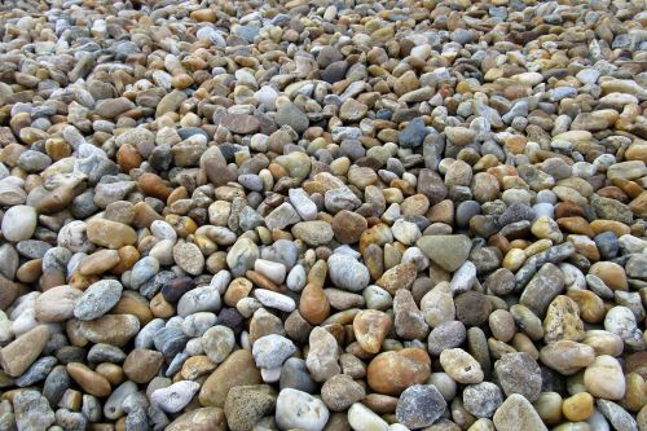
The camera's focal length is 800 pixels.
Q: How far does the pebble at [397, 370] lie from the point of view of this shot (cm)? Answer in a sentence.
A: The range from the camera to the pebble at [397, 370] is 52.6 centimetres.
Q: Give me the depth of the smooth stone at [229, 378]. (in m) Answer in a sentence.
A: From where the picture was taken, the smooth stone at [229, 378] is about 0.535 metres away.
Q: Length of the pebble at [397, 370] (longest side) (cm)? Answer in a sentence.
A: The real-world length of the pebble at [397, 370] comes to approximately 4.3 centimetres.
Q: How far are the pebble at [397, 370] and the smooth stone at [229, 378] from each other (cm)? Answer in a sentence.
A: The smooth stone at [229, 378] lies at a distance from the pebble at [397, 370] of about 11.2 centimetres.
